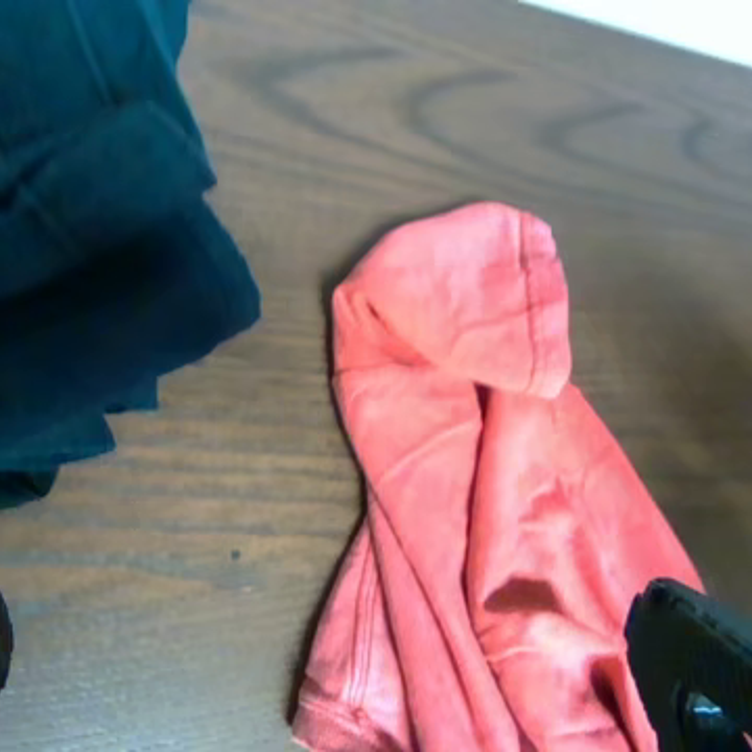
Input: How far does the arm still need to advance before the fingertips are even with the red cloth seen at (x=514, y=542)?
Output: Approximately 17.7 cm.
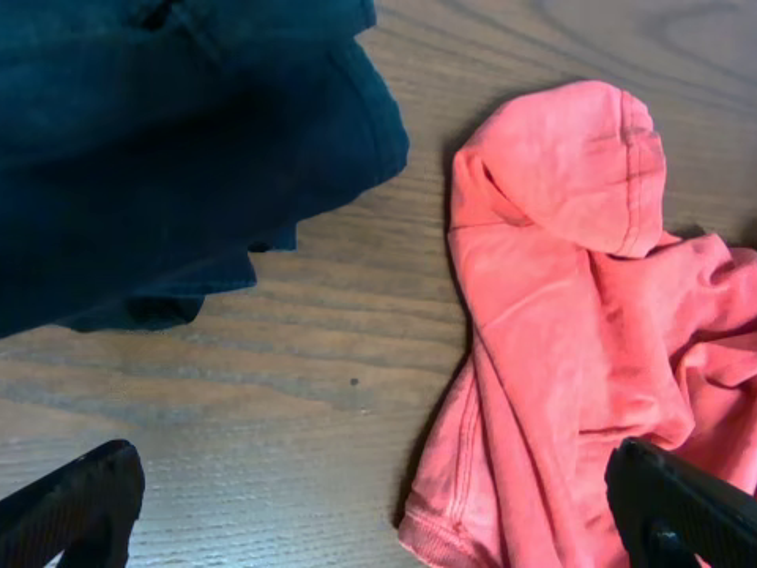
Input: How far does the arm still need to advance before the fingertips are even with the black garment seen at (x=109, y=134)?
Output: Approximately 5.3 cm.
